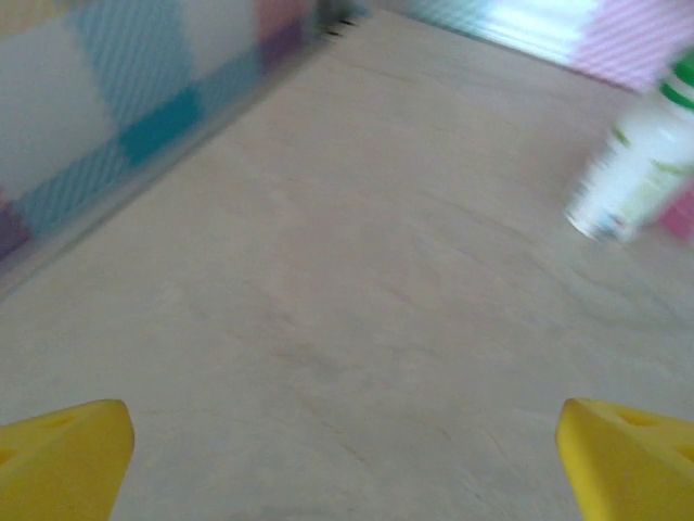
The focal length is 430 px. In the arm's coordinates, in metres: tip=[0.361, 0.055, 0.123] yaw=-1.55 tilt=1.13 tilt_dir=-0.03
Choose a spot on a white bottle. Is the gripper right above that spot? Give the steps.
White bottle: at (634, 163)
Where the gripper would land: (317, 506)
Offset right in the image ≈ 0.162 m
Offset up in the image ≈ 0.152 m
Image right, in the arm's axes = (cos(yaw), sin(yaw)) = (cos(-1.55), sin(-1.55)) = (0.021, -1.000)
Image up, in the arm's axes = (-sin(yaw), cos(yaw)) = (1.000, 0.021)
Move = offset right × image right + offset up × image up = 0.162 × (0.021, -1.000) + 0.152 × (1.000, 0.021) = (0.155, -0.159) m
Target = tip + move = (0.361, 0.055) + (0.155, -0.159) = (0.516, -0.104) m
Length of the move = √(0.155² + (-0.159)²) = 0.222 m
Lined up (within 0.02 m)? 0.222 ≥ 0.02, so no
